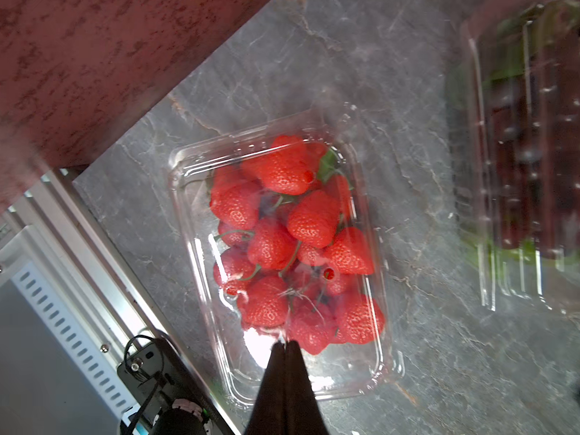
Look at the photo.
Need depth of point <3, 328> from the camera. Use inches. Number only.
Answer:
11.9
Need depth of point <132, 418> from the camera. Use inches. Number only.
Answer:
11.5
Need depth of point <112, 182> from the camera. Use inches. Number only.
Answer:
10.4
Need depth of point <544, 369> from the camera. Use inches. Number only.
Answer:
10.0
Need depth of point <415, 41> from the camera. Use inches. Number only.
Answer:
8.6
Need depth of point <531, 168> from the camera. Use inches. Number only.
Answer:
6.6
